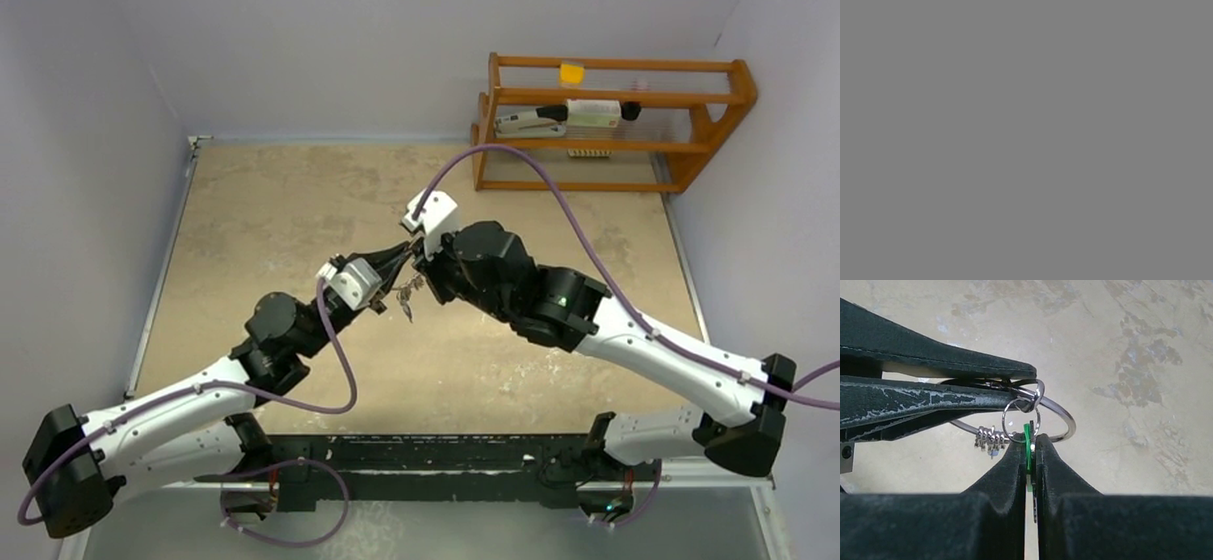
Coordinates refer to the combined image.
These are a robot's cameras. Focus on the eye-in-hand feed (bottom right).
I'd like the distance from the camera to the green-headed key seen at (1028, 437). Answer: 13.2 cm.
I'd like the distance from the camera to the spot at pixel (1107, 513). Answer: 3.3 cm.
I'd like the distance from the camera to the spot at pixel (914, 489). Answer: 43.1 cm.
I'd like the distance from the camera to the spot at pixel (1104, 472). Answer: 45.4 cm.
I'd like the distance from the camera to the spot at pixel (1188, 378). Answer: 50.2 cm.
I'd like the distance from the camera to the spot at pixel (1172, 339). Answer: 51.9 cm.
